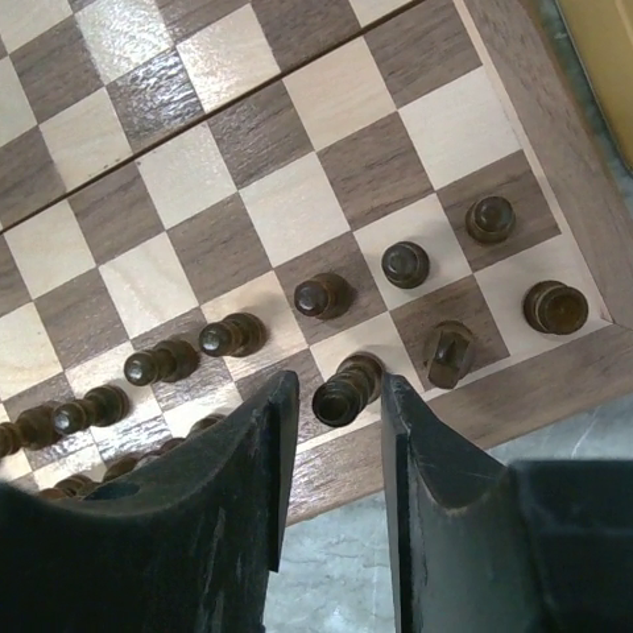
<question>How far is it from the fingertips to the board @ x=340, y=165 in centimeters? Reply in plain English.</question>
<answer>That's about 8.2 centimeters.</answer>
